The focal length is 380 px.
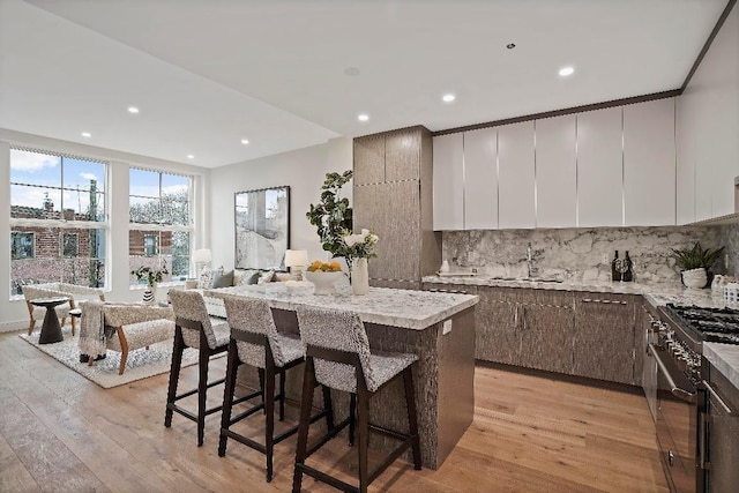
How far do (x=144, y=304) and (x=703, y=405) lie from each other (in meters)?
5.41

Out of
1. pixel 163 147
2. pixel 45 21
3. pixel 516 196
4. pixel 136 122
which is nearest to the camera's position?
pixel 45 21

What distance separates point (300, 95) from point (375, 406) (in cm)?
276

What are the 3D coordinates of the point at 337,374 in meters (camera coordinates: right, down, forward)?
(-0.16, 0.65, 1.90)

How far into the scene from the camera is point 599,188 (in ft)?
12.1

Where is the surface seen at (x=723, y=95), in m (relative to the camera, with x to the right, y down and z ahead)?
(2.12, -0.91, 2.25)

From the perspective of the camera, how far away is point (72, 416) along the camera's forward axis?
283 centimetres

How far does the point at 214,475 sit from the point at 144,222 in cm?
613

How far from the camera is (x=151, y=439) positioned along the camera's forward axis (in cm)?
250

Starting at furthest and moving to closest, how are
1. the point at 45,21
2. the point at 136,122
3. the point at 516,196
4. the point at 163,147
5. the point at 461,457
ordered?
the point at 163,147 → the point at 136,122 → the point at 516,196 → the point at 45,21 → the point at 461,457

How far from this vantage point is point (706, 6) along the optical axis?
217 centimetres

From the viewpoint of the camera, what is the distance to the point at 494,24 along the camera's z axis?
2387 mm

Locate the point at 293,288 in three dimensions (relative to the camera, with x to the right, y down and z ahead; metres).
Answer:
(-0.63, 0.35, 3.12)

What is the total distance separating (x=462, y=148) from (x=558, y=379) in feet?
8.79

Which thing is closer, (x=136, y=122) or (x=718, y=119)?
(x=718, y=119)

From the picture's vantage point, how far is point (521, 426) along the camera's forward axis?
8.89ft

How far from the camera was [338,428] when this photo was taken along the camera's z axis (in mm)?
2096

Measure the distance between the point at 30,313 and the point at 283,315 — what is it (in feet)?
15.0

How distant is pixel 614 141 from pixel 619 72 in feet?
2.59

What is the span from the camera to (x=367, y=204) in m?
4.73

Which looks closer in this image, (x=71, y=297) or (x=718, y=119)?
(x=718, y=119)

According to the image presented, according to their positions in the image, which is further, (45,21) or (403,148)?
(403,148)

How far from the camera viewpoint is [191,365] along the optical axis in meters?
4.01
